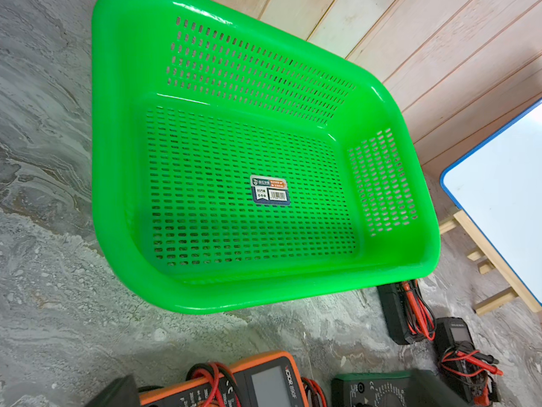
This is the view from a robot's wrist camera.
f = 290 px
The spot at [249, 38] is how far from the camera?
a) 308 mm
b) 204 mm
a)
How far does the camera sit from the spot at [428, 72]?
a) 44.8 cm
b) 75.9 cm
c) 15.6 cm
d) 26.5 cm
a)
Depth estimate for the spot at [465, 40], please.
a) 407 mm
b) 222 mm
a)
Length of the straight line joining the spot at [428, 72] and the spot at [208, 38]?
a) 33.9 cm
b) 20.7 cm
a)
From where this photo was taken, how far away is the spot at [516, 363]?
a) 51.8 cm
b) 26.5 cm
a)
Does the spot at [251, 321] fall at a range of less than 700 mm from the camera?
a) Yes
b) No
a)
